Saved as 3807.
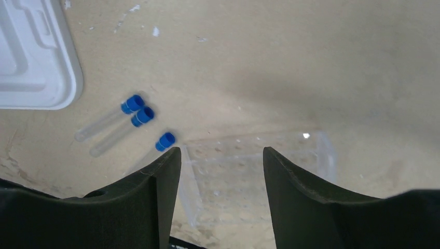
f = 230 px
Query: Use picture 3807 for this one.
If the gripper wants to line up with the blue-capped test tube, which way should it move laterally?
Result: left
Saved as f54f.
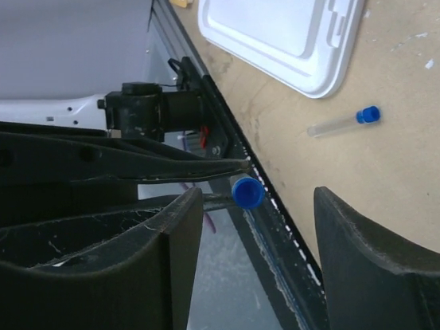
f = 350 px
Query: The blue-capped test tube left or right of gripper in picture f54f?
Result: right
